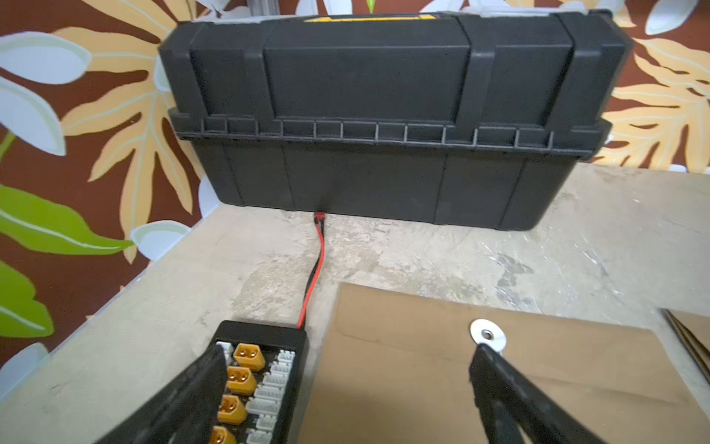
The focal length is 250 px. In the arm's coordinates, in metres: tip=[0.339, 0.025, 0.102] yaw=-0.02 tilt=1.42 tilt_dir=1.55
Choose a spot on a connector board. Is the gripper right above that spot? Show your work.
Connector board: pixel (261, 384)
Going straight down, the gripper lands at: (355, 438)
Gap right in the picture ≈ -0.059 m
Gap up in the picture ≈ 0.023 m
Picture right, in the arm's axes = (cos(yaw), sin(yaw)) = (cos(-0.02), sin(-0.02)) = (1.000, -0.020)
Picture up, in the arm's axes = (-sin(yaw), cos(yaw)) = (0.020, 1.000)
Move = gap right * picture right + gap up * picture up = -0.059 * (1.000, -0.020) + 0.023 * (0.020, 1.000) = (-0.059, 0.024) m
Goal = tip + move = (0.339, 0.025) + (-0.059, 0.024) = (0.280, 0.049) m
Length of the move = sqrt((-0.059)^2 + 0.024^2) = 0.064 m
Lined up (within 0.02 m)? 0.064 >= 0.02, so no
